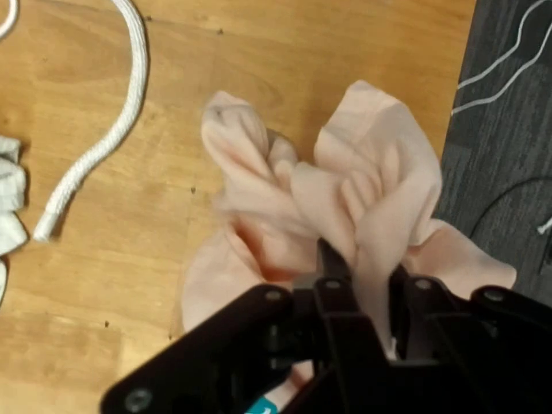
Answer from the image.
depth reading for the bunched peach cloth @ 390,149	16.8 centimeters
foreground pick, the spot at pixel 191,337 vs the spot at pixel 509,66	the spot at pixel 191,337
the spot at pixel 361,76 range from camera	40.4 centimeters
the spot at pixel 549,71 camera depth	136.5 centimeters
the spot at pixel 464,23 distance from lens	39.8 centimeters
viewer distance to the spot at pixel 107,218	42.0 centimeters
